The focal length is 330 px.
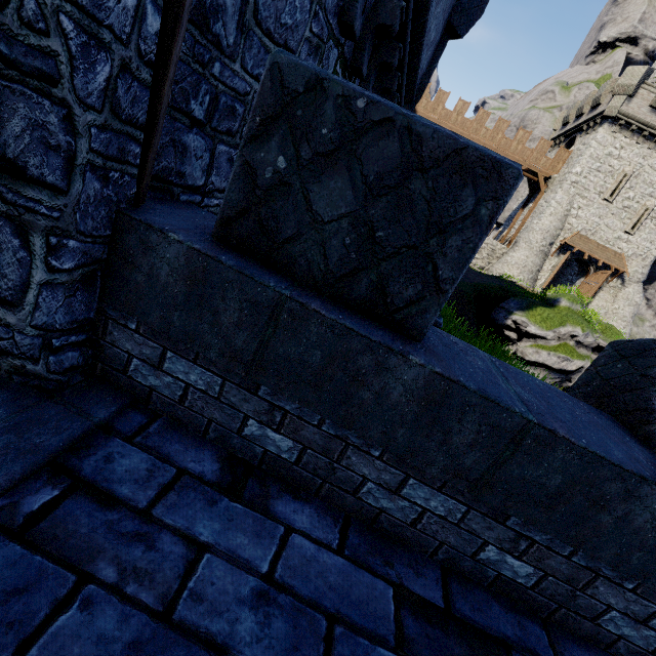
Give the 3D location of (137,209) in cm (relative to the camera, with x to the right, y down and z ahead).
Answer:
(-101, -63, 175)

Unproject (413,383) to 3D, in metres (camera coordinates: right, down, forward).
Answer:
(0.42, 0.28, 1.62)

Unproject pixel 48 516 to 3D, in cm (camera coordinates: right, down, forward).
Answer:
(-112, 76, 132)

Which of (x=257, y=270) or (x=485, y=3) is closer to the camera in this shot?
(x=257, y=270)

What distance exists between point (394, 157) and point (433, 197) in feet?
0.89

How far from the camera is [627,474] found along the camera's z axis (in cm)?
156

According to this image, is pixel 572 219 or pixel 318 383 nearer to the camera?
pixel 318 383

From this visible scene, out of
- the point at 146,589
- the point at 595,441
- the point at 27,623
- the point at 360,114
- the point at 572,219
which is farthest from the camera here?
the point at 572,219

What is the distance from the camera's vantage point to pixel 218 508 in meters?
1.62

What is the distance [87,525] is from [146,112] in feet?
6.03

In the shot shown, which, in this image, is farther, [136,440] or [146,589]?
[136,440]

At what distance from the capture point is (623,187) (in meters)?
26.8

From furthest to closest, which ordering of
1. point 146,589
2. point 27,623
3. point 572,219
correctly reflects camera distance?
1. point 572,219
2. point 146,589
3. point 27,623

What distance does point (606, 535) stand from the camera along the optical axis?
1.67 m

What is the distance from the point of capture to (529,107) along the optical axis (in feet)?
196

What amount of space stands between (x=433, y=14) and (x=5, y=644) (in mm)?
8061

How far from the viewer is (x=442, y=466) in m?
1.73

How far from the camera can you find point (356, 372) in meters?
1.66

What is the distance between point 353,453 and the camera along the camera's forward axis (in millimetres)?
1817

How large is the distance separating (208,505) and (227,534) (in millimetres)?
169

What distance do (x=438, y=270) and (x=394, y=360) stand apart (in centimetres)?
54

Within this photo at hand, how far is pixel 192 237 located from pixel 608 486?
2.43m

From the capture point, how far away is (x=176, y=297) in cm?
173
